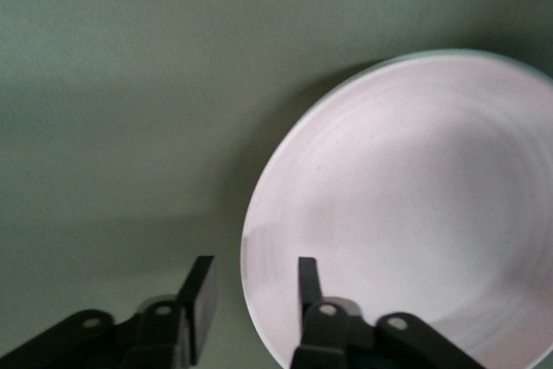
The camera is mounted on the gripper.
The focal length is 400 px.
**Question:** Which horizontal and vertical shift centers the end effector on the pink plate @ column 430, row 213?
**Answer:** right 9.3 cm and up 2.0 cm

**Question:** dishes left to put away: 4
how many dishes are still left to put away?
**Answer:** 4 dishes

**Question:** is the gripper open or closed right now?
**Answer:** it's open

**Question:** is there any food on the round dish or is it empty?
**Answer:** it's empty, there's no food on it.

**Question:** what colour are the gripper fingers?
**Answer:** black

